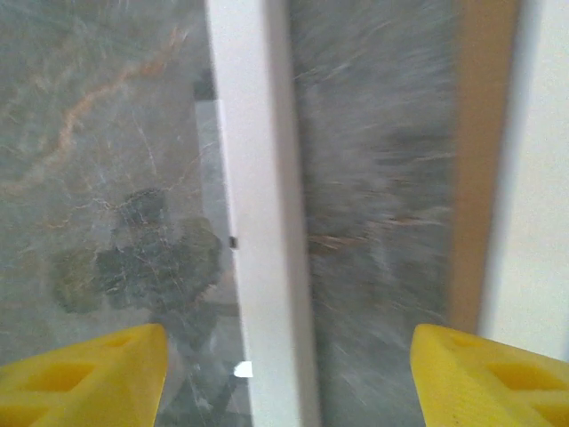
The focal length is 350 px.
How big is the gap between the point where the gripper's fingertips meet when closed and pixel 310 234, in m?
0.053

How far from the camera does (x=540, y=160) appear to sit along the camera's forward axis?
0.109 meters

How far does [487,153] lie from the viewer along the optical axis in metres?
0.114

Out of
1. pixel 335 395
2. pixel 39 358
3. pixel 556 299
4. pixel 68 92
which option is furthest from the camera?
pixel 68 92

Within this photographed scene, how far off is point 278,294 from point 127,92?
0.114 m

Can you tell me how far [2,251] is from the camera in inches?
7.87

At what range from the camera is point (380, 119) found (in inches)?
4.90

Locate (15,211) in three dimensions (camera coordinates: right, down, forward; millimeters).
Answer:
(-152, 0, 192)

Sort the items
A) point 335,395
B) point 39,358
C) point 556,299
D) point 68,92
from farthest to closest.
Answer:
point 68,92
point 335,395
point 556,299
point 39,358

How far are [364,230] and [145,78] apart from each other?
116 mm

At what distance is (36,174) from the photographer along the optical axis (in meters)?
0.183

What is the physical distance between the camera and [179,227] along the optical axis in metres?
0.159

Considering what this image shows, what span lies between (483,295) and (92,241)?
178 millimetres

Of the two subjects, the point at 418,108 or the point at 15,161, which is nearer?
the point at 418,108

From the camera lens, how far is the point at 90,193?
173 millimetres

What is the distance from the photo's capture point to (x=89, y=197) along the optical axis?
0.568 feet

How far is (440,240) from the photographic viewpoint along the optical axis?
124mm

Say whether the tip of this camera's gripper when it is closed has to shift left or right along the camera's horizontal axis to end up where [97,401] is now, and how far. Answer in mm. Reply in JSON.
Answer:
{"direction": "left", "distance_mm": 35}

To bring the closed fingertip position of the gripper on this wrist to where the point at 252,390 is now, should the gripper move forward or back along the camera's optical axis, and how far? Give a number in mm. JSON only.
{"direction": "forward", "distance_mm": 43}

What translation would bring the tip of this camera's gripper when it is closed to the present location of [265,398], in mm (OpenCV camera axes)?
(-9, 38, 41)

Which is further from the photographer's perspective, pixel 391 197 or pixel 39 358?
pixel 391 197

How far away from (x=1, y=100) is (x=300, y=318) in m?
0.192

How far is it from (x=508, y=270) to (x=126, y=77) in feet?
0.566

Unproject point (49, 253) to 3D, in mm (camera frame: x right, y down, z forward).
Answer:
(-130, 24, 188)

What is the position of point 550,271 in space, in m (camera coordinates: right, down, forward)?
(0.086, 0.020, 0.113)

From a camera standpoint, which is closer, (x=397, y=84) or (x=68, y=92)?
(x=397, y=84)
